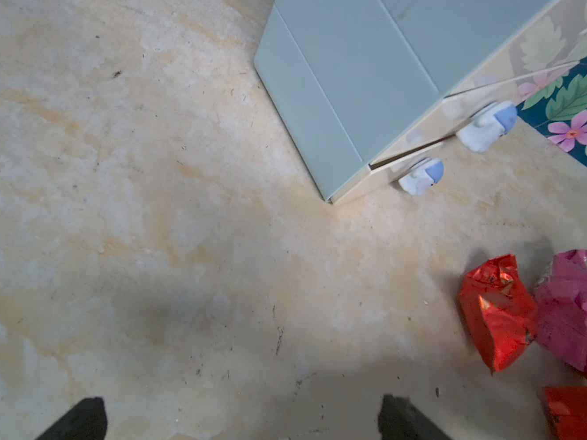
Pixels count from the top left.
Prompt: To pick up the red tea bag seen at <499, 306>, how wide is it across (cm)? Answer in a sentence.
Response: The width across the red tea bag seen at <499, 306> works out to 5.2 cm.

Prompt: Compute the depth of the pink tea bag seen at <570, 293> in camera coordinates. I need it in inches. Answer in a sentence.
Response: Along the camera's viewing axis, the pink tea bag seen at <570, 293> is 8.9 in out.

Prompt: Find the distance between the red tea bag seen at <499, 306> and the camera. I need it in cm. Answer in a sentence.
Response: The z-distance from the camera to the red tea bag seen at <499, 306> is 21.0 cm.

